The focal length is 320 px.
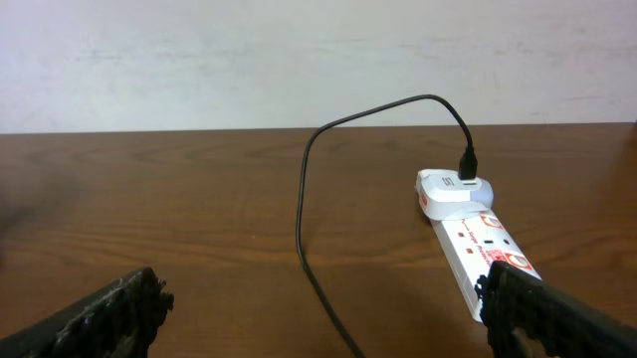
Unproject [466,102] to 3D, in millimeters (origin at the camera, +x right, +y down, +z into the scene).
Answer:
(277, -137, 591)

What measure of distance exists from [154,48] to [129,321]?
58.4cm

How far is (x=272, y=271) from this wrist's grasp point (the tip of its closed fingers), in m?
0.23

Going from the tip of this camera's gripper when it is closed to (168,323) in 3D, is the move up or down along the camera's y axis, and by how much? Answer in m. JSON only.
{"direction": "down", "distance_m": 0.089}

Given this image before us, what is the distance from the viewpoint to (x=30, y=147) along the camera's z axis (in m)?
0.60

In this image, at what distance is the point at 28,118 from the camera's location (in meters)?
0.63

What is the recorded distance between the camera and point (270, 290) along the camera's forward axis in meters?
0.29

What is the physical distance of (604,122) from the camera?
595mm

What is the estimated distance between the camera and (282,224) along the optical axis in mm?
373

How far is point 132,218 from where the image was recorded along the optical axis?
39.8cm

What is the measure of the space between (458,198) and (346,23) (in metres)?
0.35

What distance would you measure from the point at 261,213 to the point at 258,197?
0.117ft

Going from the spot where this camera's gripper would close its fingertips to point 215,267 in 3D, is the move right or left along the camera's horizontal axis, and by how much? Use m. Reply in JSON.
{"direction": "left", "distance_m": 0.100}

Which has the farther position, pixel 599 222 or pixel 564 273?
pixel 599 222

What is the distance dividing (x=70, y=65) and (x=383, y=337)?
0.67 metres

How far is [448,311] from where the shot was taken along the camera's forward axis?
0.872ft

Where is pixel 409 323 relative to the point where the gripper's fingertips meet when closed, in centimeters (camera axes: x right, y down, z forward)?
(7.6, 8.3, 16.4)

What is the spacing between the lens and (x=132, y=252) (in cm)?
34.6

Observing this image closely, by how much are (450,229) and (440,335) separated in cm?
10.8

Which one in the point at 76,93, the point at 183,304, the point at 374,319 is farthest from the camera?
the point at 76,93

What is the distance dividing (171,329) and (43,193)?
34.8cm

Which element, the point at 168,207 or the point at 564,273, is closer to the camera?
the point at 564,273

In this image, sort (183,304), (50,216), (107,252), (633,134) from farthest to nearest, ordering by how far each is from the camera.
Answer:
(633,134), (50,216), (107,252), (183,304)

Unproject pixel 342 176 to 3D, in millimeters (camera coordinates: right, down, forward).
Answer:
(38, -1, 454)

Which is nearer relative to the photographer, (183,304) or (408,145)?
(183,304)

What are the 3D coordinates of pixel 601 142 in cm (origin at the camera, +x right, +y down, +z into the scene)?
(44.3, -5.4, 49.5)

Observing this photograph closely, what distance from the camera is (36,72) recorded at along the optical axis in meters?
0.58
